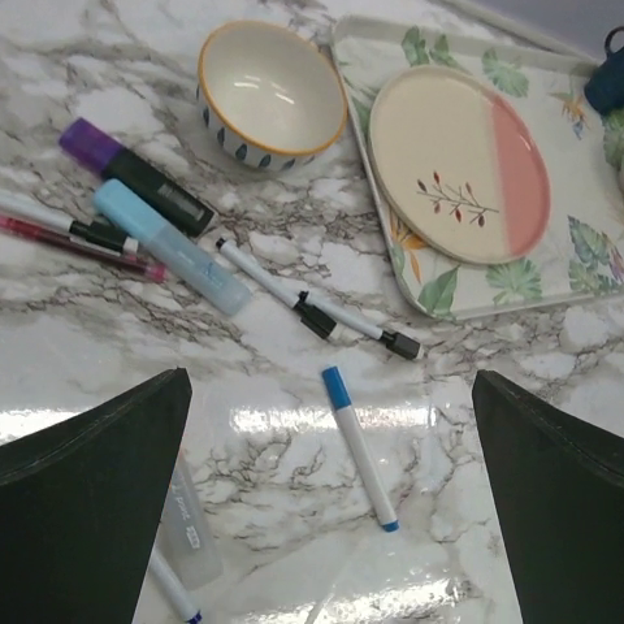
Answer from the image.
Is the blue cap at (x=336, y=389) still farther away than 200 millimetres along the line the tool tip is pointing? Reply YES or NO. NO.
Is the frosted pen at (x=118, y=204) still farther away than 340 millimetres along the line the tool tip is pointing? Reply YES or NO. NO.
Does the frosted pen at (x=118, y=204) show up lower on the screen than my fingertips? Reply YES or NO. NO.
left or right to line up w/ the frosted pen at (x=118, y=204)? Left.
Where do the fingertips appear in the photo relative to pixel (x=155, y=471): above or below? Above.
